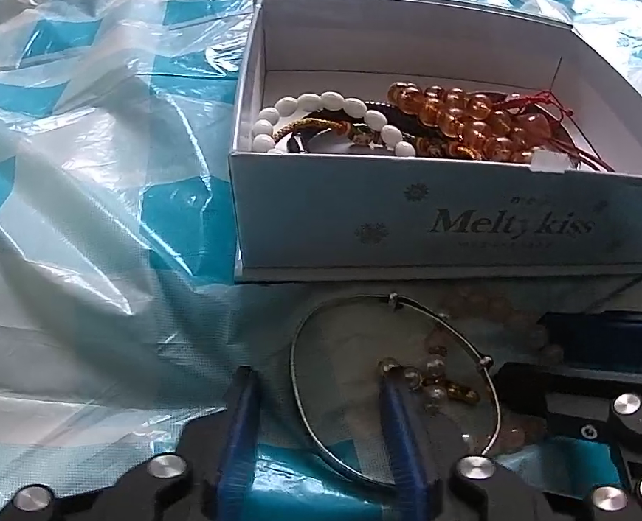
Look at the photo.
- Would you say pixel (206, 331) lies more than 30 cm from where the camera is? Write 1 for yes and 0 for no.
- 0
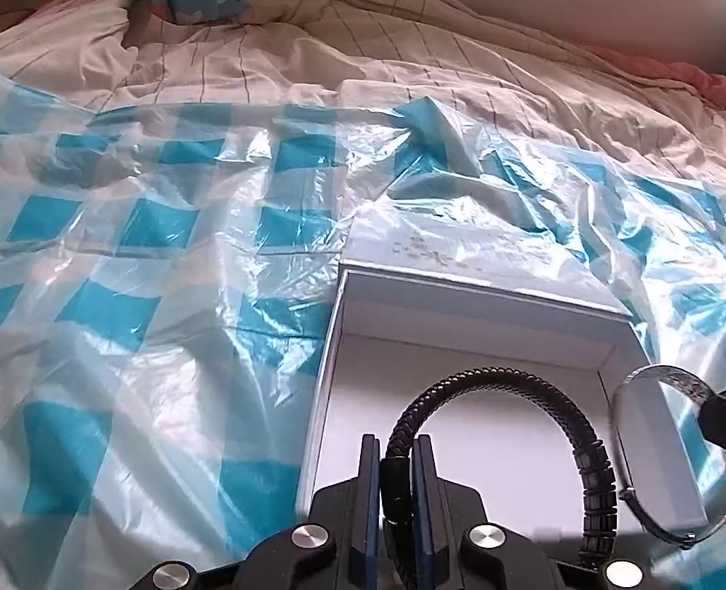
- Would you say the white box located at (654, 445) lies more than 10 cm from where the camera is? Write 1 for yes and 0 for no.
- 1
